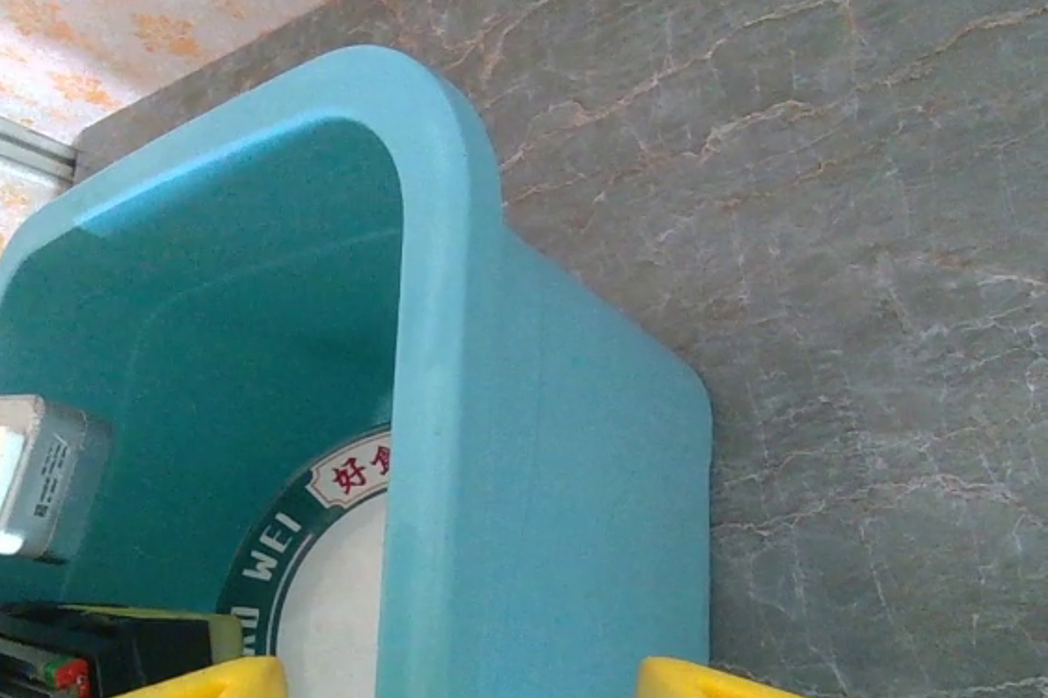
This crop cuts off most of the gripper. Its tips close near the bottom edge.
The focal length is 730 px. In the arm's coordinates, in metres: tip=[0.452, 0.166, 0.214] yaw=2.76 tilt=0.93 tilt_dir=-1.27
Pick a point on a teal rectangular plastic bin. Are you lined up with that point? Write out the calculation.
Teal rectangular plastic bin: at (293, 276)
Going straight down, the gripper lands at: (837, 623)
Offset right in the image ~ -0.126 m
Offset up in the image ~ 0.114 m
Image right, in the arm's axes = (cos(yaw), sin(yaw)) = (cos(2.76), sin(2.76)) = (-0.928, 0.372)
Image up, in the arm's axes = (-sin(yaw), cos(yaw)) = (-0.372, -0.928)
Move = offset right * image right + offset up * image up = -0.126 * (-0.928, 0.372) + 0.114 * (-0.372, -0.928) = (0.075, -0.153) m
Goal = tip + move = (0.452, 0.166) + (0.075, -0.153) = (0.527, 0.013) m
Length of the move = sqrt(0.075**2 + (-0.153)**2) = 0.170 m
Lined up (within 0.02 m)? 0.170 >= 0.02, so no
